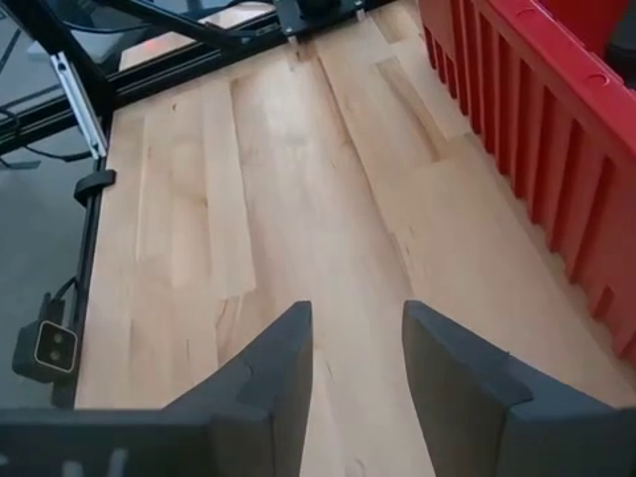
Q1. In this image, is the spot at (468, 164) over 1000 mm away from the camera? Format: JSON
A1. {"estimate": false}

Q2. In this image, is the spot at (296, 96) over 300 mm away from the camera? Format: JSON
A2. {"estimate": true}

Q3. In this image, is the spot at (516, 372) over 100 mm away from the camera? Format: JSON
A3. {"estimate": false}

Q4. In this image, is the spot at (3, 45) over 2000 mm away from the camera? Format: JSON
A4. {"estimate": true}

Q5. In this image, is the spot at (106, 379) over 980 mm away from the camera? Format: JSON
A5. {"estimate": false}

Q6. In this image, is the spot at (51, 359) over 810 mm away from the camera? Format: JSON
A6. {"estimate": false}

